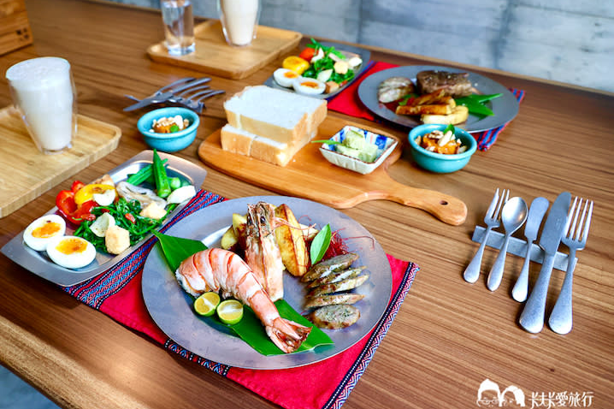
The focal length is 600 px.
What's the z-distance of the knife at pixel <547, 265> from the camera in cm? 63.5
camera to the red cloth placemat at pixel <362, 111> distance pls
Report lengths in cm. 95.7
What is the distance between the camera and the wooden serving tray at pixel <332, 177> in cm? 80.2
